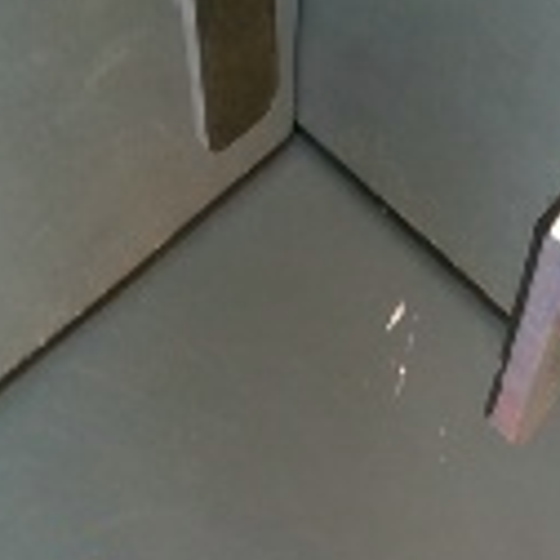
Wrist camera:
What's the z-distance of the spot at pixel x=184, y=131 from the camera?
Answer: Roughly 0.409 m.
Does the gap between the lens and the spot at pixel x=508, y=486 exceed 0.6 m?
Answer: Nope.
please estimate depth for the spot at pixel x=166, y=526
Answer: Roughly 0.318 m.
How far is the spot at pixel x=508, y=486 located from the spot at pixel x=184, y=131?
Answer: Roughly 0.230 m.
how far apart the spot at pixel x=326, y=11 and the spot at pixel x=55, y=446
Answer: Roughly 0.252 m.
What's the 3D distance the spot at pixel x=166, y=526 to the spot at pixel x=424, y=348?
Answer: Roughly 0.148 m.
Which is closer to where the photo was taken from, the spot at pixel x=326, y=11 or the spot at pixel x=424, y=348?
Answer: The spot at pixel x=424, y=348.
Looking at this photo, what's the depth of the spot at pixel x=55, y=446?
Answer: Roughly 0.344 m.
